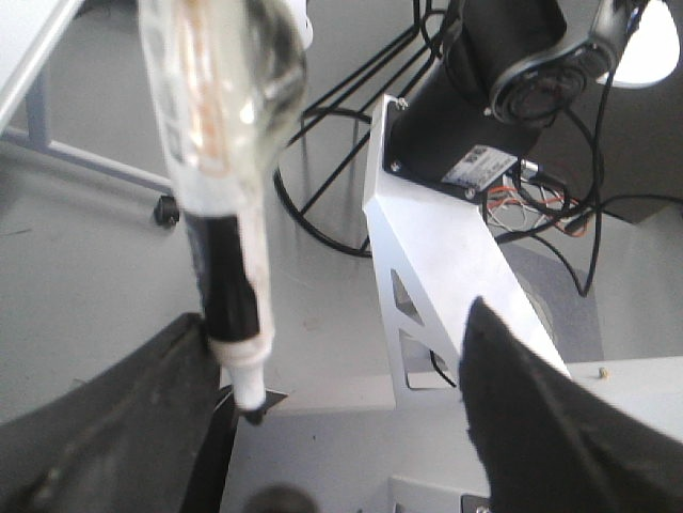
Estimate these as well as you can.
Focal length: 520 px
(1) The surface at (248, 252) vs the silver stand at (448, 267): is the first one nearer the camera?
Solution: yes
(2) The surface at (344, 177) vs the surface at (233, 296): is the first one nearer the camera?
Solution: no
(3) The surface at (98, 276) vs the surface at (609, 300): is the first one nearer the camera?
Solution: yes
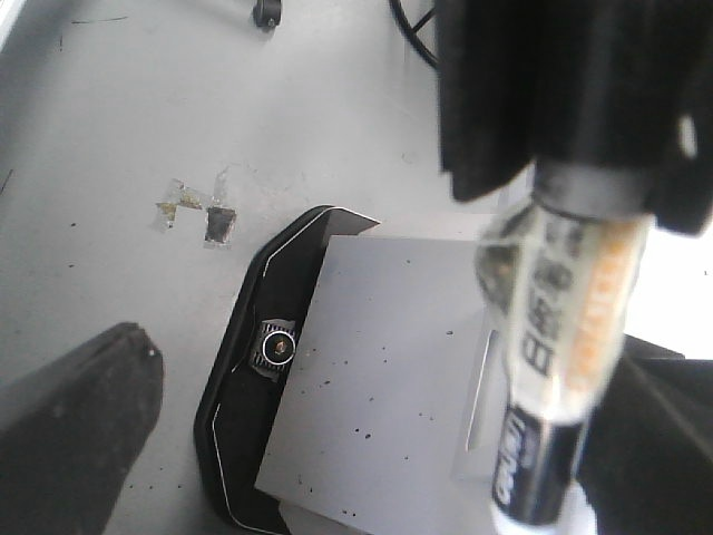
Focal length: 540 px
(4) The marker at (557, 368) vs the grey speckled plate at (379, 378): is the first one nearer the camera?
Solution: yes
(5) The surface at (328, 259) vs the surface at (641, 76): is the first one nearer the camera?
Solution: no
(6) The surface at (442, 268) vs the surface at (539, 210): is the first one nearer the camera?
Solution: no
